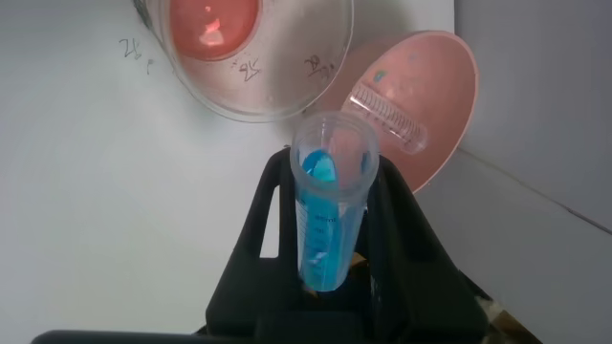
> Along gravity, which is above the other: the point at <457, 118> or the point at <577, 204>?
The point at <577, 204> is higher.
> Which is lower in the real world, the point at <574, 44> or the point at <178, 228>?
It's the point at <178, 228>.
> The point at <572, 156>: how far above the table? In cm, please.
It's 13.0 cm up.
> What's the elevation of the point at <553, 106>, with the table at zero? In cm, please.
Its height is 10.3 cm.
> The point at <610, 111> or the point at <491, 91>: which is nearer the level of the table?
It's the point at <491, 91>.
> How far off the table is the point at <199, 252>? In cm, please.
Its height is 0.0 cm.
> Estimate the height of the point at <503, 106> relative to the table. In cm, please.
It's 5.7 cm up.
